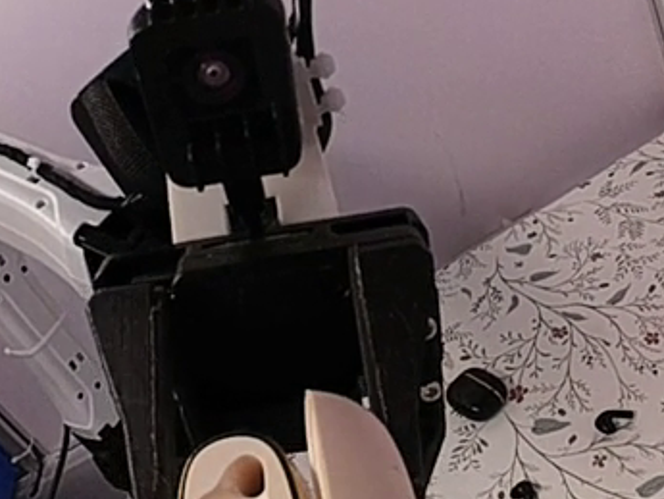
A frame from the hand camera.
The distance from the camera to the surface at (x=349, y=35) comes out to 68.9 centimeters.
The distance from the camera to the surface at (x=474, y=465) comes out to 50.6 centimeters.
The distance from the camera to the surface at (x=612, y=411) comes out to 46.5 centimeters.
The distance from the camera to the surface at (x=497, y=27) comes out to 71.7 centimeters.
The distance from the camera to the surface at (x=58, y=467) comes out to 76.1 centimeters.
